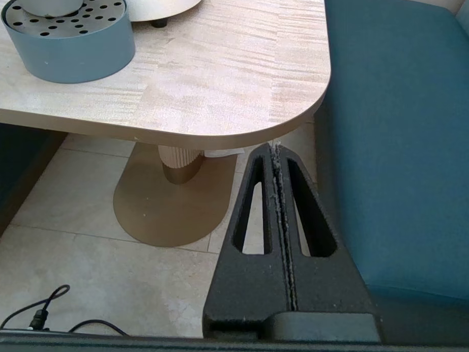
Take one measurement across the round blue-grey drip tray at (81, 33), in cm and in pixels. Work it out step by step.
Actual size ≈ 11.4 cm
Edge pixels: (15, 46), (130, 25)
Apparent size = √((130 - 15)² + (46 - 25)²) = 117 px
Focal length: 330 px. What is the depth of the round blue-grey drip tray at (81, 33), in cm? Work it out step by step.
Depth = focal length × actual size / apparent size = 330 × 11.4 / 117 = 32.2 cm
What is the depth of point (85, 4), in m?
0.34
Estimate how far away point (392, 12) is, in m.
1.15
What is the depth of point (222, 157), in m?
1.20
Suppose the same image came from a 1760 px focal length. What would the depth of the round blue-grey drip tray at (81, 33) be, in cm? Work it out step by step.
Depth = focal length × actual size / apparent size = 1760 × 11.4 / 117 = 171.5 cm
